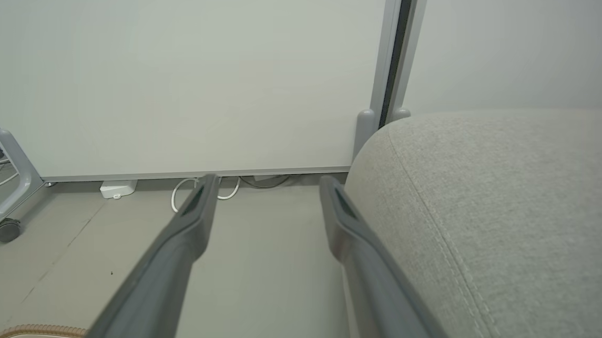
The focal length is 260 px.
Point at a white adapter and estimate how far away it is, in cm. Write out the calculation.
Location: (117, 189)
Edge pixels: (100, 190), (134, 189)
Size in pixels = sqrt((134 - 100)^2 + (190 - 189)^2) = 34 px
Real size: about 9.9 cm
Distance = focal length * real size / size in pixels = 260 * 9.9 / 34 = 75.7 cm
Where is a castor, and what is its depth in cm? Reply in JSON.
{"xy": [4, 231], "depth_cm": 64.6}
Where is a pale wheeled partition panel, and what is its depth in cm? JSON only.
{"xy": [173, 76], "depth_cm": 57.3}
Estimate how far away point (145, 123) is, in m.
0.644
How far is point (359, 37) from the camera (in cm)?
51.3
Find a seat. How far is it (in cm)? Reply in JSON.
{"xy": [504, 202], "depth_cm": 18.5}
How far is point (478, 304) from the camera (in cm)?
14.7
